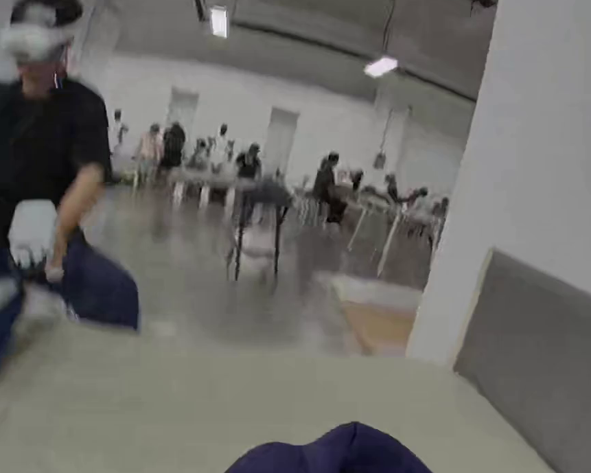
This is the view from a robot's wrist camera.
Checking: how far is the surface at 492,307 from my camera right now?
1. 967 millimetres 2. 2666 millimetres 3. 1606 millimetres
1
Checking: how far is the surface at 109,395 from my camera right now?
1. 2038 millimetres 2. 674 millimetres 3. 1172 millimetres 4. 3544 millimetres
2
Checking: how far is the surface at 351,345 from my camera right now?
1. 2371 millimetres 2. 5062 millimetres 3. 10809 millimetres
1
